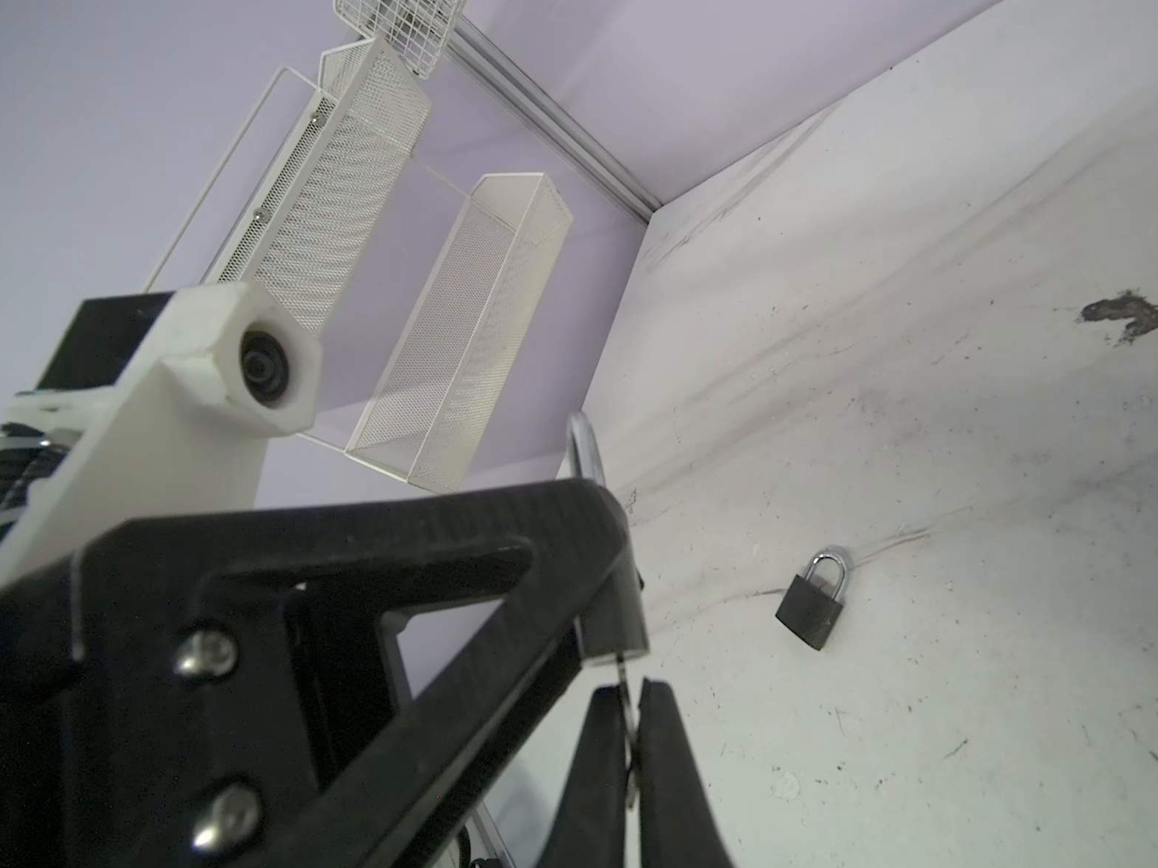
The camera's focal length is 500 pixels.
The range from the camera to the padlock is 29 cm.
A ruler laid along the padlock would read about 5 cm.
